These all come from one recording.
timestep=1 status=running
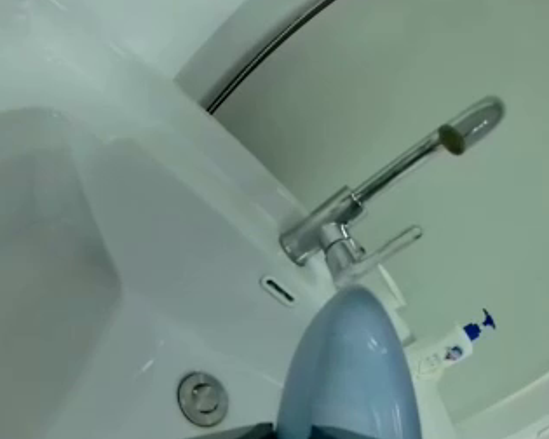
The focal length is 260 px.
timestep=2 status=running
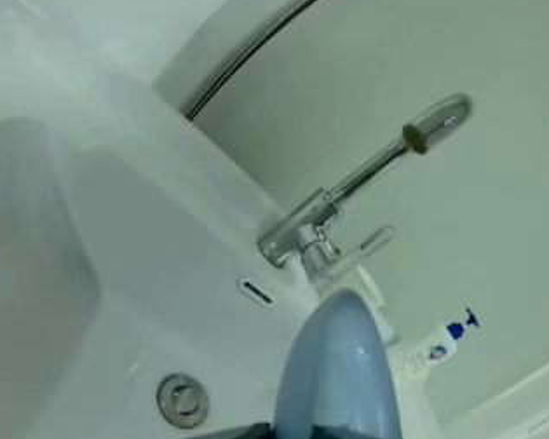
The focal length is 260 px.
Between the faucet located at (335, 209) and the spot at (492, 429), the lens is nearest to the faucet located at (335, 209).
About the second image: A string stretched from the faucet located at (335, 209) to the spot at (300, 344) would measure 8.6 in.
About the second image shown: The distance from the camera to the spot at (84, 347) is 8.4 in.
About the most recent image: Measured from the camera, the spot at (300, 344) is 4.2 in away.
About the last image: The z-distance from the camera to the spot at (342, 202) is 12.1 in.
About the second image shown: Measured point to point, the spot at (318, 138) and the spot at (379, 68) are 6.6 in apart.
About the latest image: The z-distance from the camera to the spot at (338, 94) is 18.5 in.
